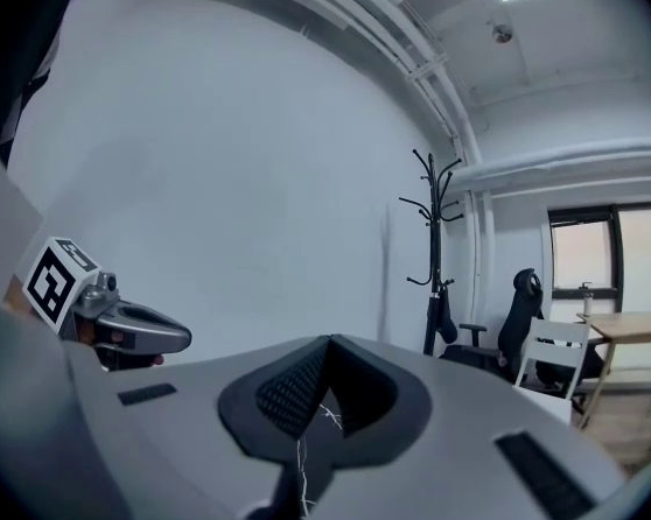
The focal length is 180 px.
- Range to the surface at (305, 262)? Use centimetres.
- That's 75.3 cm.
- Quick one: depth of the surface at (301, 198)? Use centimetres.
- That's 74.1 cm.
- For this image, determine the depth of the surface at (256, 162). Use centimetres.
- Somewhere near 62.2 cm.
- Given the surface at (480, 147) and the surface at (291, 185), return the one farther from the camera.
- My answer is the surface at (480, 147).
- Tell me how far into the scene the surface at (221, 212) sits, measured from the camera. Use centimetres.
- Looks like 55.8 cm.
